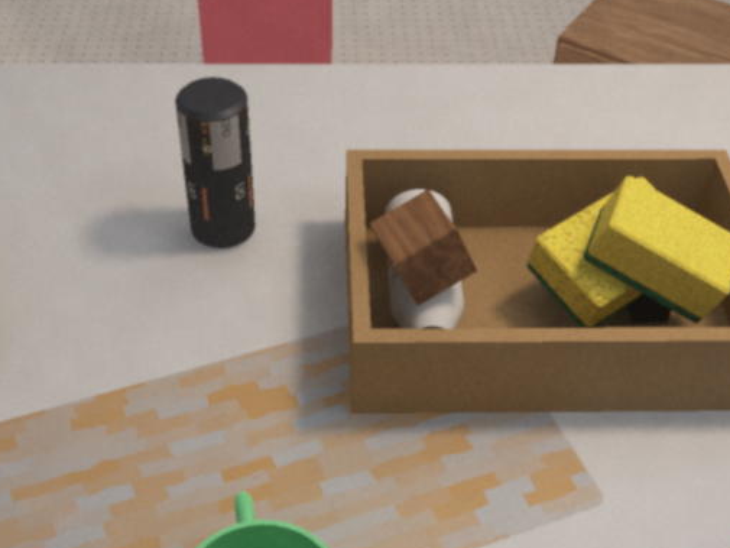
the cube at [424, 246] depth value: 678 millimeters
depth order the spot at [456, 490] vs the spot at [576, 161] - farther: the spot at [576, 161]
distance camera to the spot at [513, 39]: 2804 millimeters
